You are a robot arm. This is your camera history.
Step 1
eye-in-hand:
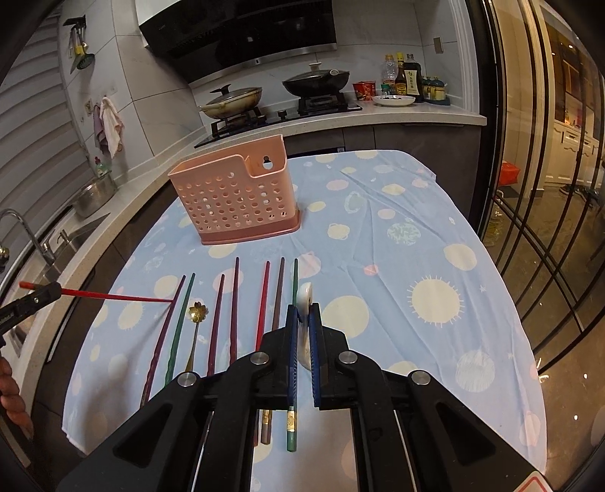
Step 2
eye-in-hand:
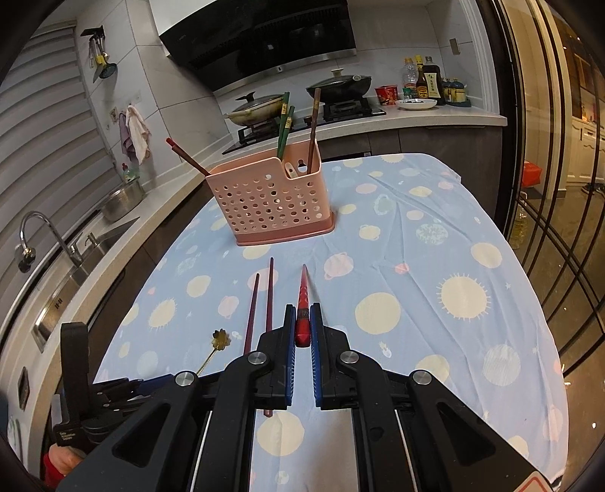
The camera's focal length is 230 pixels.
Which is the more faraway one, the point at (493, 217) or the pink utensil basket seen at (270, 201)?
the point at (493, 217)
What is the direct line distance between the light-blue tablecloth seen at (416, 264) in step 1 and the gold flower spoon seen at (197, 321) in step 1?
approximately 29.3 cm
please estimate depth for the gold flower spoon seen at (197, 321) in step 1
approximately 27.6 cm
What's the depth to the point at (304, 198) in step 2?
approximately 35.3 cm
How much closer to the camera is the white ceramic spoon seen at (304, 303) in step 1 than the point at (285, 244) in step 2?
27.0 cm
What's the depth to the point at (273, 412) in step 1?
approximately 18.0 cm
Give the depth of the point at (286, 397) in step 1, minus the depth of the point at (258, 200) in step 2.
-29.8 cm
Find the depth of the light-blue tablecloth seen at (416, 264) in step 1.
approximately 27.7 cm
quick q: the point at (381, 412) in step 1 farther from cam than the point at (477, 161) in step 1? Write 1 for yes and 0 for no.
0
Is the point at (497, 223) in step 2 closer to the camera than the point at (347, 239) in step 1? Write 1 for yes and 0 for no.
0
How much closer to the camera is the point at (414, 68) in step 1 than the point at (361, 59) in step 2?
20.5 cm
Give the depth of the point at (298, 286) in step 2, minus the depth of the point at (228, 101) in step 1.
-54.8 cm
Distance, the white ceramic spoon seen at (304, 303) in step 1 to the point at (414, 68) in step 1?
approximately 123.6 cm
